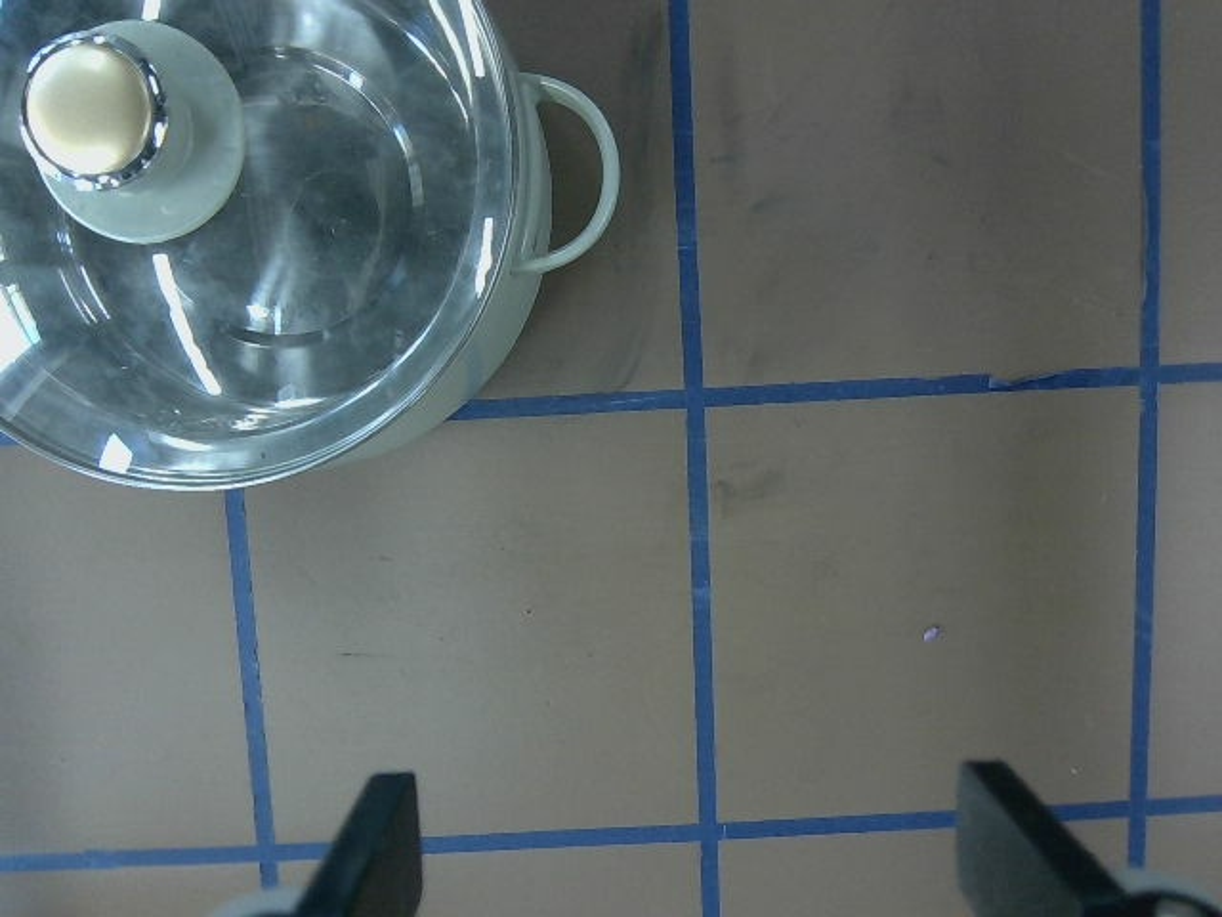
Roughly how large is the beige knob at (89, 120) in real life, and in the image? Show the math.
Real size ≈ 3.7 cm
Opposite edges: (89, 44), (89, 174)
Apparent size = 174 - 44 = 130 px
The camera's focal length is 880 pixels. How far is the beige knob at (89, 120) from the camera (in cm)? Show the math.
Distance = focal length × real size / apparent size = 880 × 3.7 / 130 = 25.0 cm
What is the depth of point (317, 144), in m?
0.380
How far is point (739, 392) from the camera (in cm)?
45.5
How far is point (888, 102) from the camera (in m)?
0.437
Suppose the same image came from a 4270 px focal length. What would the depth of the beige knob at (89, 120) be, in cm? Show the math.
Distance = focal length × real size / apparent size = 4270 × 3.7 / 130 = 121.5 cm
